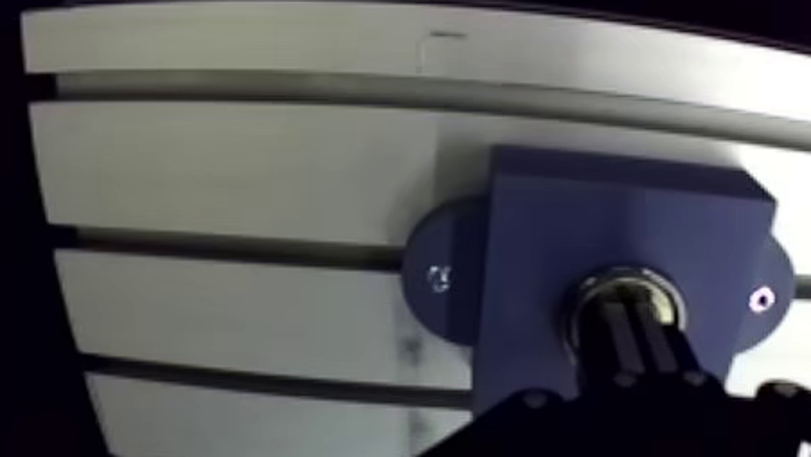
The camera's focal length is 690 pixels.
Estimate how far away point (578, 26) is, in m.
0.172
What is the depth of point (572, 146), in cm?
18.8
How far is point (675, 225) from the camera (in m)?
0.173
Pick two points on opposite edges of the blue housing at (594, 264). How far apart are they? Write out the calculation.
Actual size ≈ 10.4 cm
Endpoints: (403, 293), (774, 238)
Apparent size = √((774 − 403)² + (293 − 238)²) = 375 px
